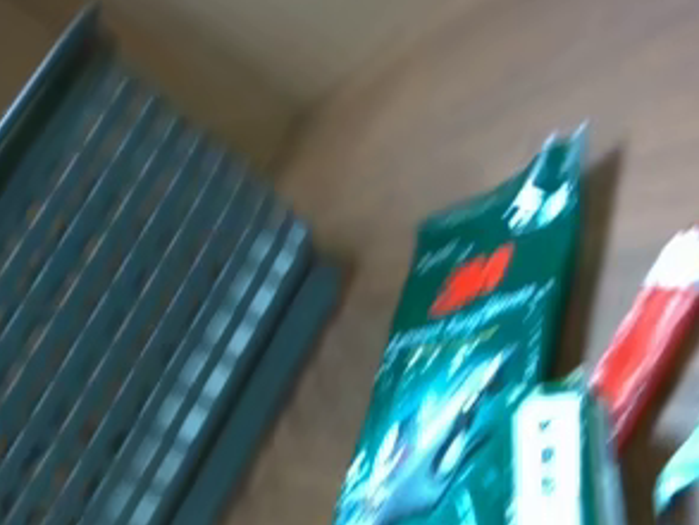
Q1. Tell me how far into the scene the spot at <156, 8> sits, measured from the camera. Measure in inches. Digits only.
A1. 42.3

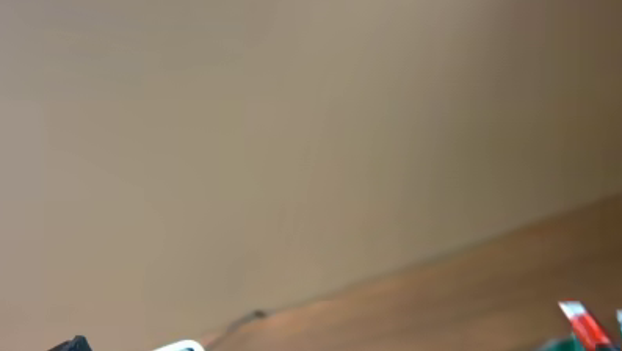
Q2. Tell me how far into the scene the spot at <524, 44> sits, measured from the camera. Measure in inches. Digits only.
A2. 25.0

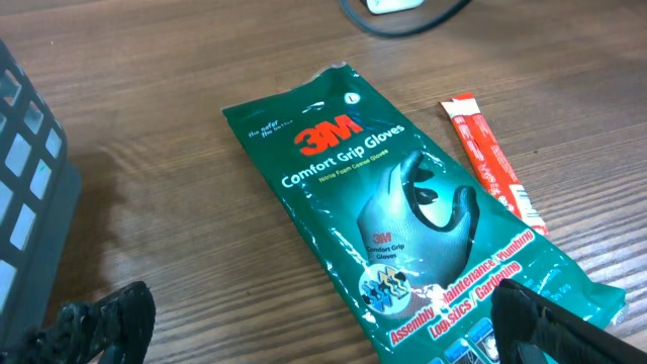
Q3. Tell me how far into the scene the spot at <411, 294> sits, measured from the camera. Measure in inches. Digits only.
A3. 7.7

